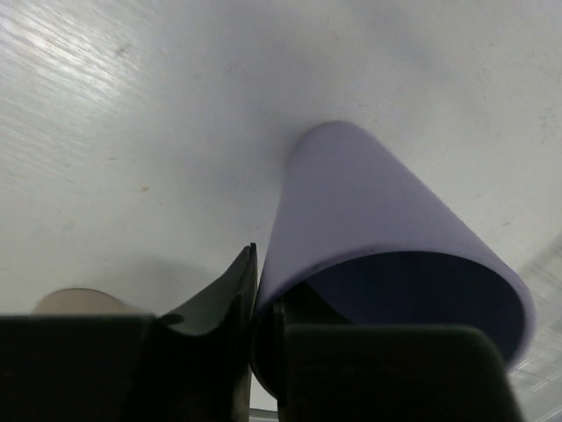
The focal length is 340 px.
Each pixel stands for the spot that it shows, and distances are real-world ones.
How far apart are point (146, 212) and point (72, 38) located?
0.099 m

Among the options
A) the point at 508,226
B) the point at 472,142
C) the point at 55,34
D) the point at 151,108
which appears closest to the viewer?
the point at 55,34

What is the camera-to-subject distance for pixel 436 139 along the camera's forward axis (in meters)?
0.232

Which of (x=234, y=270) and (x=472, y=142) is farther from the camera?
(x=472, y=142)

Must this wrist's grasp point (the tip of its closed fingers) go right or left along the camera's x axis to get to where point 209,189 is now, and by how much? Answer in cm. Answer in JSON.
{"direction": "left", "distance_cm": 3.8}

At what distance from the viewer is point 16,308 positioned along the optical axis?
0.234 m

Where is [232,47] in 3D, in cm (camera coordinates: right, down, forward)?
(-2.4, -8.3, 17.1)

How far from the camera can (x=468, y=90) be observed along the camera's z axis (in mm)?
215

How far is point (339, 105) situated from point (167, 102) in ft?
0.318

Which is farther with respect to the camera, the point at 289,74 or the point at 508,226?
the point at 508,226

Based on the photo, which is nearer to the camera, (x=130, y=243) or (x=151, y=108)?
(x=151, y=108)

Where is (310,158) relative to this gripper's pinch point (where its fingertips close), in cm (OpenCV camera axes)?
(2.0, -4.2, 0.7)

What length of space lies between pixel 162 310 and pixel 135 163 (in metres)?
0.127

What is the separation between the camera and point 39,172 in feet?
0.606

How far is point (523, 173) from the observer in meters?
0.269

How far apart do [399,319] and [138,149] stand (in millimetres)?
158

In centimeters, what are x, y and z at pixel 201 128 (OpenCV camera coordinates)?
(-4.4, -4.7, 19.1)

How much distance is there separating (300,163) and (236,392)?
0.368 feet

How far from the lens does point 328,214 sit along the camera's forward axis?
10.6cm

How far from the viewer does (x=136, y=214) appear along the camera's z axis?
0.212 meters

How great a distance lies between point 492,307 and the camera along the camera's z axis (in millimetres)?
111

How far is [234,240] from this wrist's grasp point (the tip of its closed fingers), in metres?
0.096

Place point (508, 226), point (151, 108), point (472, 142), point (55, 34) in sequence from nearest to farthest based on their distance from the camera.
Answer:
point (55, 34), point (151, 108), point (472, 142), point (508, 226)

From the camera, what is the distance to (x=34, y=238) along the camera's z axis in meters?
0.207

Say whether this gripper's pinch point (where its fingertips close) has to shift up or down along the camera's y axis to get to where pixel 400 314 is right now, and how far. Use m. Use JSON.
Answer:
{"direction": "down", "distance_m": 0.025}

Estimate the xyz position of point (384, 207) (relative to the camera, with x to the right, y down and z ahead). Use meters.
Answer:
(0.031, -0.002, 0.101)

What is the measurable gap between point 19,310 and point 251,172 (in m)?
0.188
